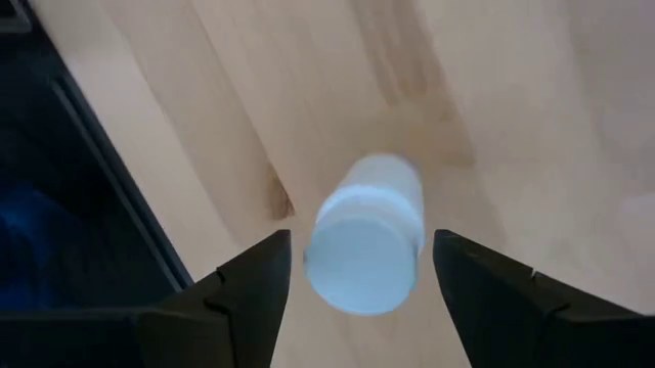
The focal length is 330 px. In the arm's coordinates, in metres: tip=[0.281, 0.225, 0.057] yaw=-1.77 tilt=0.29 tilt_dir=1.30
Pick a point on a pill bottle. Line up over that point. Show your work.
Pill bottle: pixel (365, 245)
Spot straight below the gripper: (361, 241)
Error right in the picture ≈ 0.003 m
Error up in the picture ≈ 0.006 m
Picture right, in the arm's axes = (cos(yaw), sin(yaw)) = (cos(-1.77), sin(-1.77)) = (-0.198, -0.980)
Picture up, in the arm's axes = (-sin(yaw), cos(yaw)) = (0.980, -0.198)
Move = error right × picture right + error up × picture up = 0.003 × (-0.198, -0.980) + 0.006 × (0.980, -0.198) = (0.005, -0.004) m
Goal = tip + move = (0.281, 0.225) + (0.005, -0.004) = (0.286, 0.221) m
Length of the move = √(0.005² + (-0.004)²) = 0.006 m
Lined up to begin with (within 0.02 m)? 0.006 < 0.02, so yes
